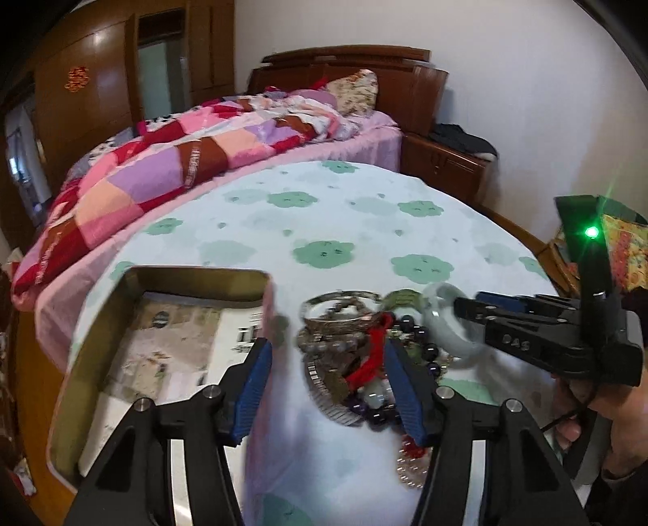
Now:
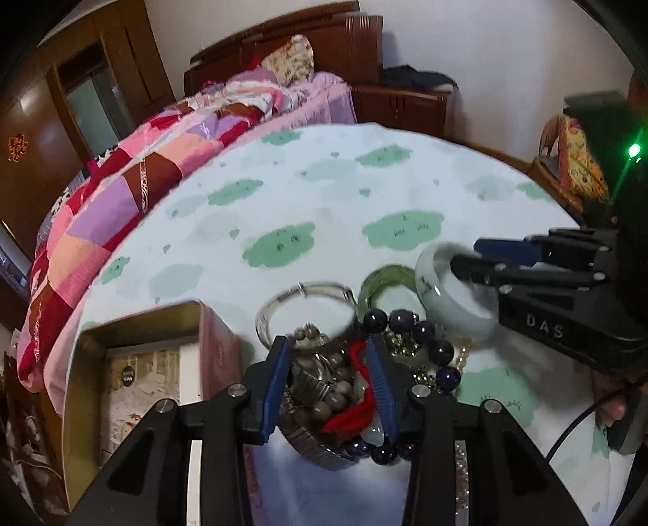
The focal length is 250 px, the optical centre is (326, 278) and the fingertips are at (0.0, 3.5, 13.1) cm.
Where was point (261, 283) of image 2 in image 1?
[304, 276]
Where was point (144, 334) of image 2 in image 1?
[195, 287]
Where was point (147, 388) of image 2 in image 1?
[180, 333]
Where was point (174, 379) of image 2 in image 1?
[211, 332]
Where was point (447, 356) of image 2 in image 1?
[434, 354]
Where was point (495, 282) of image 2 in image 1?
[484, 317]
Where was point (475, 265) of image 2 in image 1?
[472, 305]
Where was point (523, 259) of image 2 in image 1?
[511, 308]
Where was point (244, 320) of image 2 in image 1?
[286, 300]
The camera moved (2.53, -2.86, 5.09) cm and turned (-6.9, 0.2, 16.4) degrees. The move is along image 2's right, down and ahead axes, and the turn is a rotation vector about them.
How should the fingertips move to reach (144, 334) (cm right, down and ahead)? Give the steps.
Same point in image 1: (195, 287)
Lens distortion: too large to triangulate
Estimated depth ≈ 15.4 cm
Right of the camera ≈ -14.3 cm
Down from the camera ≈ 4.4 cm
From the fingertips = (right, down, depth) − fingertips = (-14.3, 4.4, 15.4) − (0.0, 3.5, 13.1) = (-14.3, 0.9, 2.3) cm
Would closing now pinch that exact spot? no
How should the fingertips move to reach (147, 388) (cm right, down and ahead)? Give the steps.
Same point in image 1: (180, 333)
Lens distortion: too large to triangulate
Estimated depth ≈ 14.3 cm
Right of the camera ≈ -14.0 cm
Down from the camera ≈ 8.6 cm
From the fingertips = (right, down, depth) − fingertips = (-14.0, 8.6, 14.3) − (0.0, 3.5, 13.1) = (-14.0, 5.1, 1.2) cm
Would closing now pinch that exact spot? no
